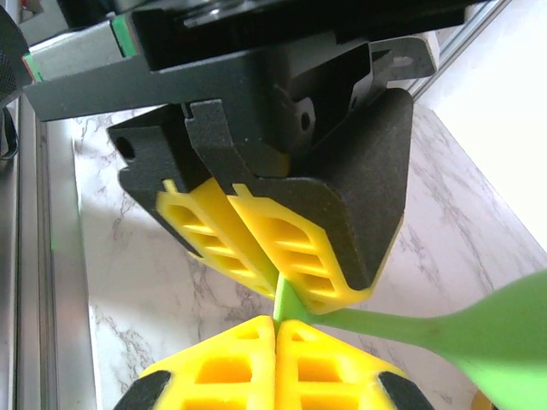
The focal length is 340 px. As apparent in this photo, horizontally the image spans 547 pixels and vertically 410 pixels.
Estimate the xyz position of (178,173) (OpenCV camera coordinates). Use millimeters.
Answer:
(-21, -7, 73)

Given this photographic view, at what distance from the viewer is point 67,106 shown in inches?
2.79

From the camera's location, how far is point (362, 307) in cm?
32.2

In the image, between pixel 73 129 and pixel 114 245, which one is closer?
pixel 114 245

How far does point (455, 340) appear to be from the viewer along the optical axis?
10.9cm

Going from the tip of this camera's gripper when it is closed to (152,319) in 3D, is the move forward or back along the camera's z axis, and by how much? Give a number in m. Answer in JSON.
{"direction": "forward", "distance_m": 0.136}

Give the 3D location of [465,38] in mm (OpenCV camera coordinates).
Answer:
(391, -346, 677)

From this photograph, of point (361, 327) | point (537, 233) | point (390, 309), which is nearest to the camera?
point (361, 327)

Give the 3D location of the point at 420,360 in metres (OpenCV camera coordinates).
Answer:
(0.140, 0.145, 0.317)

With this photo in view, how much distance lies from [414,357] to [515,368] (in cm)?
24.3

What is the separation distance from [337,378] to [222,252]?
0.143 ft

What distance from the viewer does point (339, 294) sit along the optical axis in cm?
8.4

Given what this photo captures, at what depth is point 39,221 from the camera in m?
0.237

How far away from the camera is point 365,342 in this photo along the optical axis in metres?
0.299

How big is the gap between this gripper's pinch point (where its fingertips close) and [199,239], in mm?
35

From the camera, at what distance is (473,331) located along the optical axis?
0.108 m

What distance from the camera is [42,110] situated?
77 millimetres

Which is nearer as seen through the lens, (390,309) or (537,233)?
(390,309)

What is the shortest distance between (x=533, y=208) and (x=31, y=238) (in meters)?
0.737

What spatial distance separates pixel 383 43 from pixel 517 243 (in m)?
0.585

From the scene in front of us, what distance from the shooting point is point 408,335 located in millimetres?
114

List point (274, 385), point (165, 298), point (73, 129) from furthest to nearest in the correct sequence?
point (73, 129) → point (165, 298) → point (274, 385)

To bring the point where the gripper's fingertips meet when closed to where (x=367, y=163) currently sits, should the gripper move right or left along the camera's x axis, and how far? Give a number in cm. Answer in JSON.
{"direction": "right", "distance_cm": 1.8}

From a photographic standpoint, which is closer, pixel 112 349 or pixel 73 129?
pixel 112 349

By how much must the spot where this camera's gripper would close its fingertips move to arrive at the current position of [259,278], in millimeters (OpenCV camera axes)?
(-5, -15, 6)

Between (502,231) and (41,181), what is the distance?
0.641m

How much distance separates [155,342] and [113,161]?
0.519 ft
